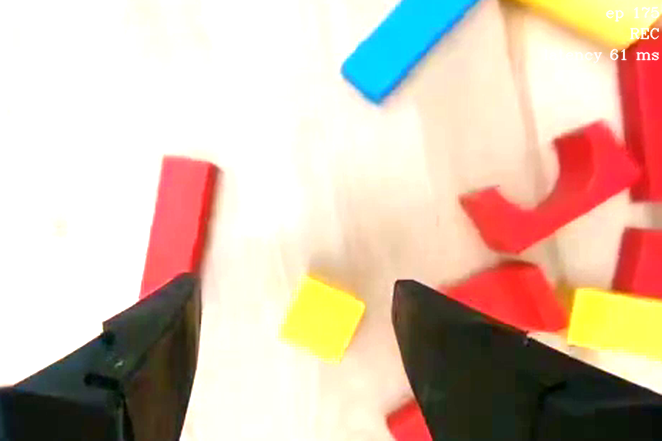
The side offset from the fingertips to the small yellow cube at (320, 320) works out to 13 millimetres to the right.
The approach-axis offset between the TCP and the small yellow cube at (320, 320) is 79 millimetres.
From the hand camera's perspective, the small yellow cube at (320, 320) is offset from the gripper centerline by 55 millimetres down.
